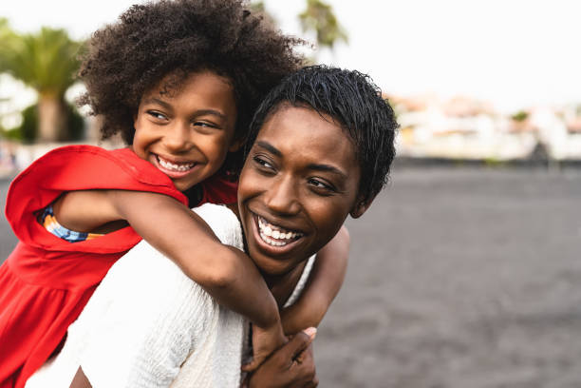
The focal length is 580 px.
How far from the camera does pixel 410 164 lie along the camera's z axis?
107ft

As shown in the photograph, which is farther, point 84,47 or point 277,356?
point 84,47

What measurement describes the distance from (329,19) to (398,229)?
32.2m

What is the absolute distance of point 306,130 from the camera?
1.71 m

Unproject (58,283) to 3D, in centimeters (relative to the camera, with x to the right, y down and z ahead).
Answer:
(-78, 30, 193)

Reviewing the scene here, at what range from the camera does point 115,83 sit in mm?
2449

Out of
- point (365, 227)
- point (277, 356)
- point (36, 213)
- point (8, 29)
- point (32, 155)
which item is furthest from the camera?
point (8, 29)

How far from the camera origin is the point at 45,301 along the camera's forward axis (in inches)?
75.7

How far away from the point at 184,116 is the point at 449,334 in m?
4.58

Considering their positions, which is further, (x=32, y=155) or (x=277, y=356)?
(x=32, y=155)

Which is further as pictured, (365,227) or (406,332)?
(365,227)

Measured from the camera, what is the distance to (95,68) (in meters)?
2.51

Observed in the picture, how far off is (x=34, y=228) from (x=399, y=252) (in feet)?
27.5

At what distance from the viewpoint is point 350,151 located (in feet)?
5.78

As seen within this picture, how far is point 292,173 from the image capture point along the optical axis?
170cm

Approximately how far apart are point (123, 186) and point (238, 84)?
0.69 metres

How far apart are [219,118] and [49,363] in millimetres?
1072

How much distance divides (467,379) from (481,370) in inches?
9.6

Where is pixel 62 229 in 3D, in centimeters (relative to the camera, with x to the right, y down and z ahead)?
(-80, 12, 202)

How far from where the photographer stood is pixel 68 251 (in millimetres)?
1948

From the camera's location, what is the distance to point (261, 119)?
189 centimetres

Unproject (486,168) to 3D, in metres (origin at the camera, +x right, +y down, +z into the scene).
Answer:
(10.60, -1.36, 31.12)

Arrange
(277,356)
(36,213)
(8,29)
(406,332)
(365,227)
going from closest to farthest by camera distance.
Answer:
(277,356)
(36,213)
(406,332)
(365,227)
(8,29)
